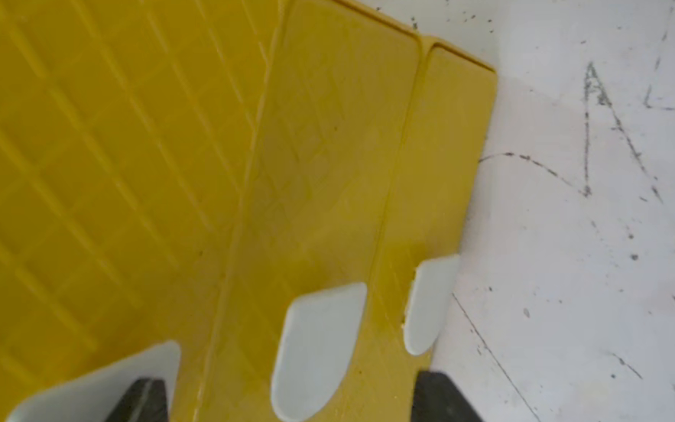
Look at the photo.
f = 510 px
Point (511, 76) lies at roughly 23.4 cm from the camera.
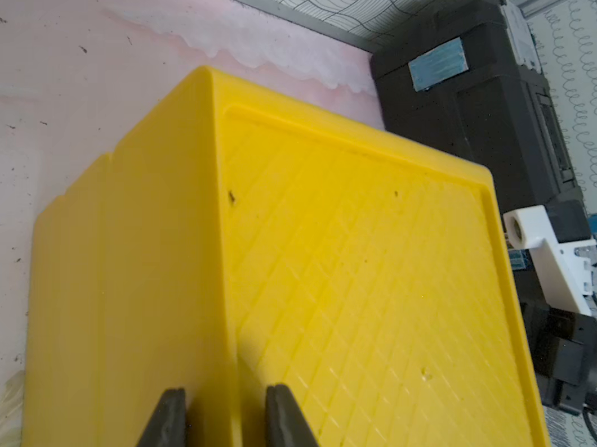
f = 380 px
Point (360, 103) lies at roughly 57.7 cm from the camera.
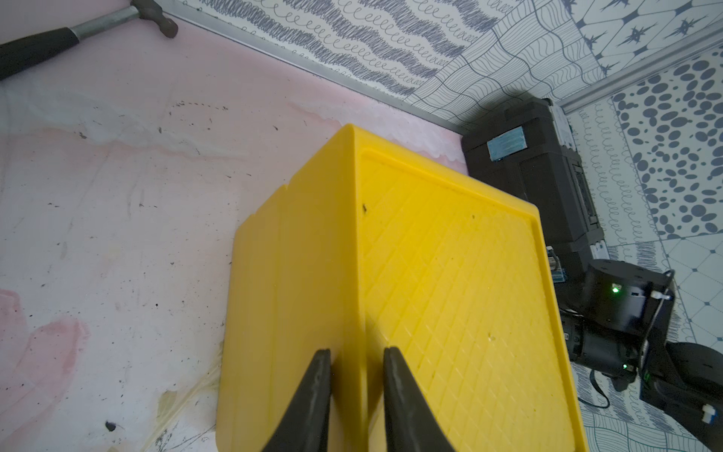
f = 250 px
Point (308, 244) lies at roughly 12.6 cm from the camera.
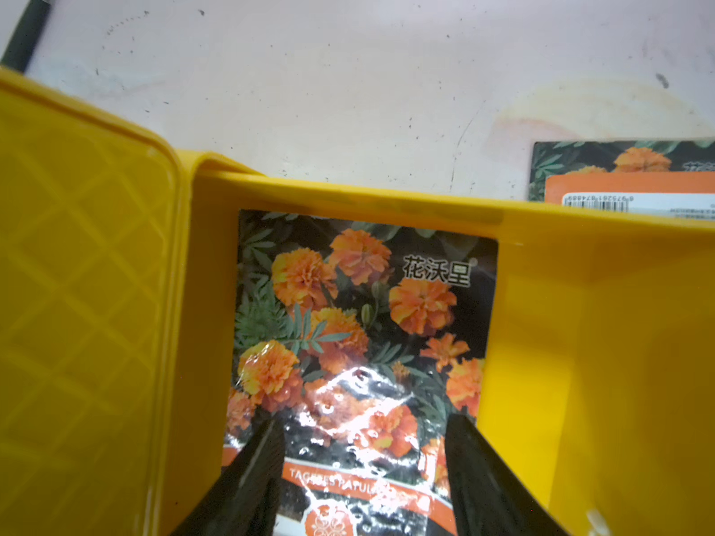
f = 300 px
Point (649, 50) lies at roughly 16.4 cm from the camera.
